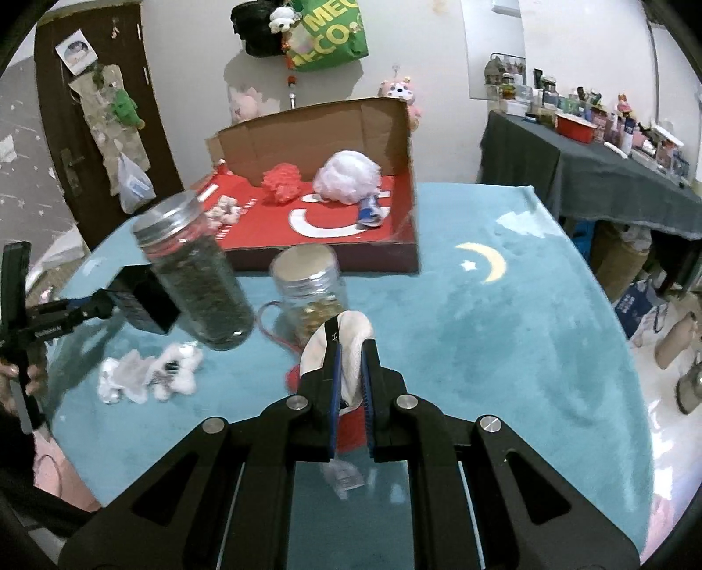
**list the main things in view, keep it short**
gripper, jars, open cardboard box, puffs, black box, door, side table

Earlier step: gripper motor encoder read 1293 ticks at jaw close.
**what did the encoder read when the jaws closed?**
It read 1293 ticks at jaw close.

**distance the spot at pixel (336, 167) and the spot at pixel (570, 260)
(in centimetres)**
31.8 centimeters

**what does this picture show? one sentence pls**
A gripper's view of a blue-covered table in a room, with jars, fluffy items and an open red-lined cardboard box on it.

**Is the spot at pixel (336, 167) more remote from the camera than the cream puff seen at (351, 347)? True or false?**
True

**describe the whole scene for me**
A black two-jaw gripper reaches over a table with a light blue cloth, holding a cream-coloured soft item between its jaws. On the table are two jars with metal lids, a small black box, some white fluffy items and an open cardboard box with a red inside holding a white puff and a coral one. Behind it are a dark door on the left, a pale wall with hanging bags, and a cluttered side table on the right.

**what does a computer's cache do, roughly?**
It keeps recently or often used data somewhere quick to reach so it doesn't have to be fetched from slower storage each time.

**In this picture, how far from the camera is the spot at pixel (348, 49) (centimetres)?**
75.8 centimeters

